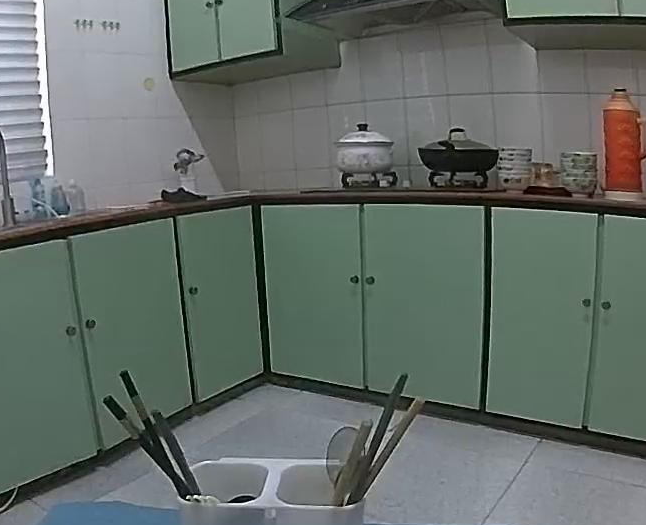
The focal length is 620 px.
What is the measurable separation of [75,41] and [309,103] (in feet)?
3.66

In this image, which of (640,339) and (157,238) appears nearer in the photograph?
(640,339)

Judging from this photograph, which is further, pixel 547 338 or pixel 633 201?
pixel 547 338

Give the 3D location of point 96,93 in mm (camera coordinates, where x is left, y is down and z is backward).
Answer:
(923, -742, -2402)

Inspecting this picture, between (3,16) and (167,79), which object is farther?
(167,79)

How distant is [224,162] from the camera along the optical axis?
10.056 ft

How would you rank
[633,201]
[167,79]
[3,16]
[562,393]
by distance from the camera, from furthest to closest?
1. [167,79]
2. [3,16]
3. [562,393]
4. [633,201]

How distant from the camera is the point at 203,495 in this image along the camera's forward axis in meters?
0.48

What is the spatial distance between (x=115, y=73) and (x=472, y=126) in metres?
1.51

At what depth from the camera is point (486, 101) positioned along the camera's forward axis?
2414mm

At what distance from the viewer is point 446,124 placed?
252.4 cm

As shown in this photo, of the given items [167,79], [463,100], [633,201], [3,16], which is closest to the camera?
[633,201]

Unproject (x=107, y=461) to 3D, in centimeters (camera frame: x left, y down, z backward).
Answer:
(70.6, 63.8, -184.6)

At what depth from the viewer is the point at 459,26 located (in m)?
2.42

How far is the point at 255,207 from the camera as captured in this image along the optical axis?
244.2cm

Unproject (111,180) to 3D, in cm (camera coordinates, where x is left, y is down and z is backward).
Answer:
(87.7, -36.8, -248.0)

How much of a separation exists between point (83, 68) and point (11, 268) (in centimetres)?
115.7

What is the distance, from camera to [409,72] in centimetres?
258.3

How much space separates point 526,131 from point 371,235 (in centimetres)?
79.9

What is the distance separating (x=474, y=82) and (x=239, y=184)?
1.34 m

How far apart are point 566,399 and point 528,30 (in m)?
1.23

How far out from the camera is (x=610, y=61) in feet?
6.90

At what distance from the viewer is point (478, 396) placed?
203.5cm
